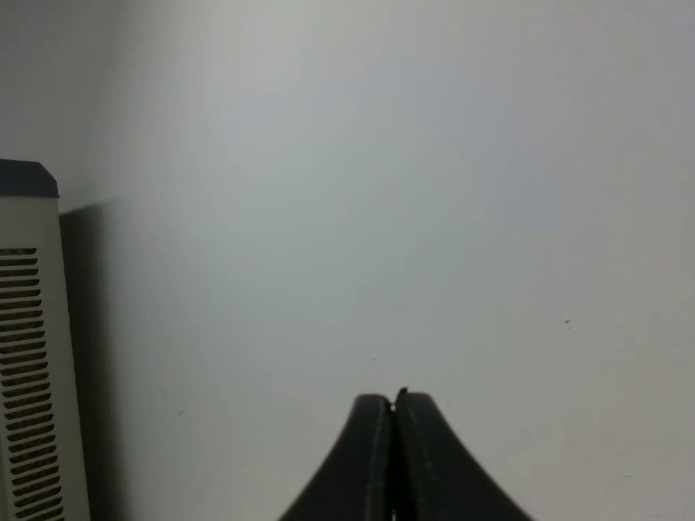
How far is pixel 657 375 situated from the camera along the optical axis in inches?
8.09

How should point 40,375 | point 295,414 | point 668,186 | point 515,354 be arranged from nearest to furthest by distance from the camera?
point 668,186
point 515,354
point 295,414
point 40,375

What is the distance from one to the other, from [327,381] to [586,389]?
112 mm

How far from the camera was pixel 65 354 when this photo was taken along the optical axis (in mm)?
384

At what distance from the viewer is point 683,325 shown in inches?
7.90

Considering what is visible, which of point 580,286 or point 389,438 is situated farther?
point 580,286

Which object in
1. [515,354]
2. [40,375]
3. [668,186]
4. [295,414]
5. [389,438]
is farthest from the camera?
[40,375]

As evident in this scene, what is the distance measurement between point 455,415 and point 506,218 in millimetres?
77

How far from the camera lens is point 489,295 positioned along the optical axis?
0.238 metres

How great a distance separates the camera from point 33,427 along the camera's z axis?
365 millimetres

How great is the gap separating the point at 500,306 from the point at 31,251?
27.2cm

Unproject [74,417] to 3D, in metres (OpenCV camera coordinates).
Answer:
(-0.158, 0.091, 0.386)

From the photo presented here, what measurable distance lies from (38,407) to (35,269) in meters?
0.076

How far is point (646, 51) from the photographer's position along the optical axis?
0.205 meters

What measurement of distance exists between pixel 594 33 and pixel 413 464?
0.178 m

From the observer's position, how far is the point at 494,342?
0.238m

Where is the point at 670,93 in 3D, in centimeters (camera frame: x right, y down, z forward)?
(10.0, -5.2, 20.1)

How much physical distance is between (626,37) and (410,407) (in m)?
0.160

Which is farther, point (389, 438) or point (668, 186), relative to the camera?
point (668, 186)

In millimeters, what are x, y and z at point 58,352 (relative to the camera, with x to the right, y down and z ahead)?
(-164, 53, 381)

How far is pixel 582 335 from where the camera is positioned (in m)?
0.219

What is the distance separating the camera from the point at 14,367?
35.7cm

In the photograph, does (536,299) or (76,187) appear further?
(76,187)
